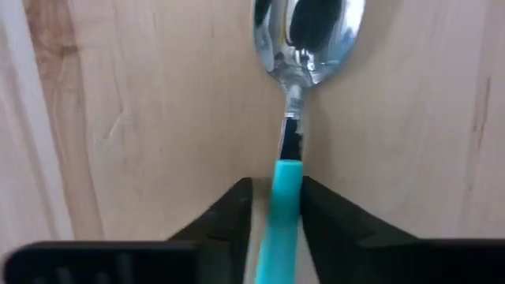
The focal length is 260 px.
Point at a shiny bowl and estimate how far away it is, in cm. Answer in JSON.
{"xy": [309, 35], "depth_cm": 8.8}
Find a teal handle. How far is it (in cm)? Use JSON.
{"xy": [286, 197], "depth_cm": 9.3}
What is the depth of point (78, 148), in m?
0.10
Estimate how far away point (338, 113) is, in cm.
10.7
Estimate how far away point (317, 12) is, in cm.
8.6
